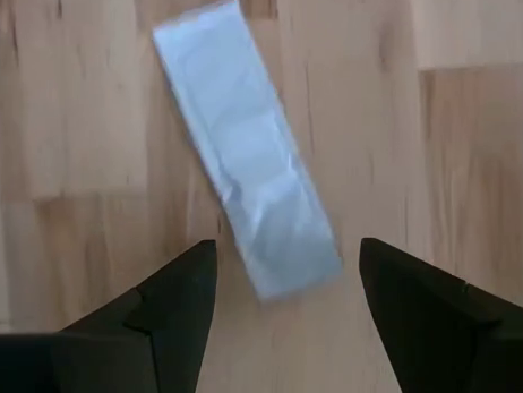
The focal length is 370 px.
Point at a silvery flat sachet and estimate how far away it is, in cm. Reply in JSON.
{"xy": [247, 206], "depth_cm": 11.2}
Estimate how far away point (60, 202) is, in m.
0.109
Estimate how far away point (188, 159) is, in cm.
11.2
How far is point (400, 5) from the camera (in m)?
0.118
